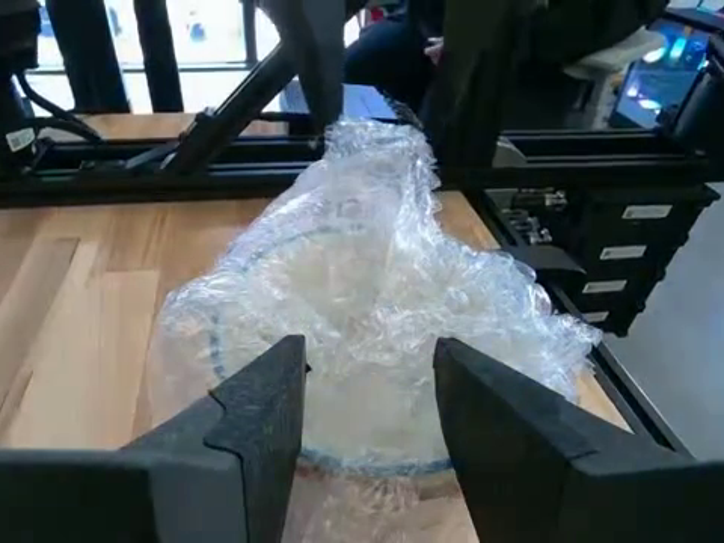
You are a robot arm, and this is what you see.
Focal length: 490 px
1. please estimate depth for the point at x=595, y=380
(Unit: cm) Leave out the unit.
24.0
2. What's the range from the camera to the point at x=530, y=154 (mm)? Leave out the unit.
383
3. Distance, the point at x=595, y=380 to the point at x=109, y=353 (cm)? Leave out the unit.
22.9
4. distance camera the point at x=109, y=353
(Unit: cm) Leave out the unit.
21.7
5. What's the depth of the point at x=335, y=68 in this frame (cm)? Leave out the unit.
21.6
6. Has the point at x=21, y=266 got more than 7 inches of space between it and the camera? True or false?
true
